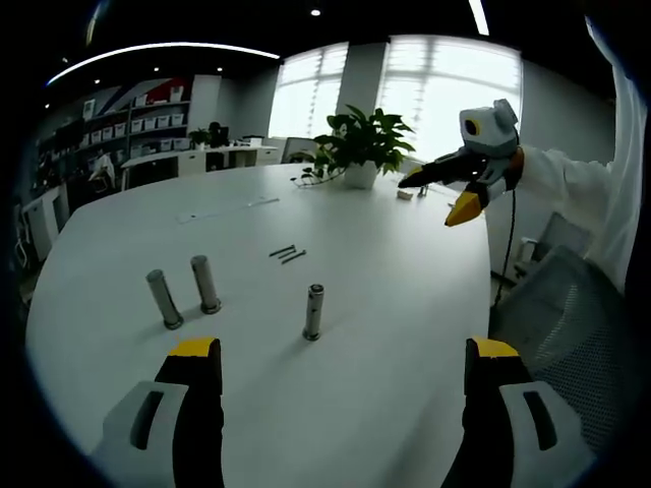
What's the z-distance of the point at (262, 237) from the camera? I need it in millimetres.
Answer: ~380 millimetres
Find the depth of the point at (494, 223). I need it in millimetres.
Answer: ~1858 millimetres
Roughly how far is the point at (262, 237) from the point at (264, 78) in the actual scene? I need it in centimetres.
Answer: ~513.1 centimetres
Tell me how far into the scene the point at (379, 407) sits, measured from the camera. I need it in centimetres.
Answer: ~14.6 centimetres
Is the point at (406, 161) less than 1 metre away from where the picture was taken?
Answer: Nope
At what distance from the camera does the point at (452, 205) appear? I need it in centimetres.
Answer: ~97.8 centimetres
